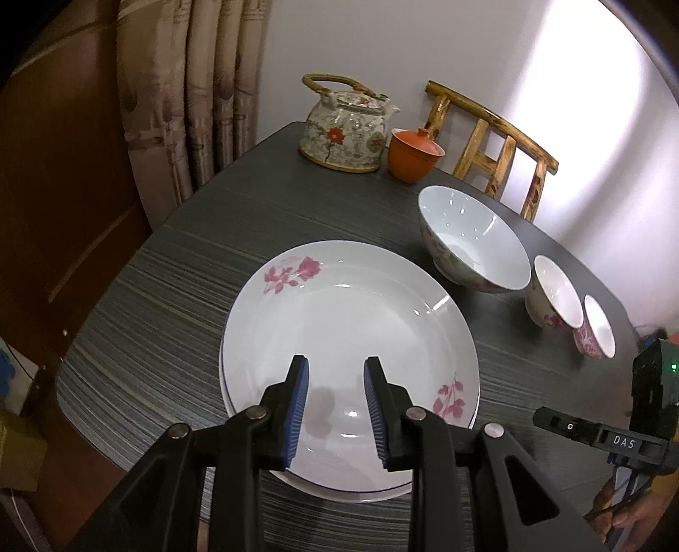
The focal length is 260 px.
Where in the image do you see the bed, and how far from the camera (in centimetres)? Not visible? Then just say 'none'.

none

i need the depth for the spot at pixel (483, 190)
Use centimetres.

58.9

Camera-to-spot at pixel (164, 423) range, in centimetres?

13.2

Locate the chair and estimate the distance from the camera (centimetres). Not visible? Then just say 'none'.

(492, 140), 49.3 cm

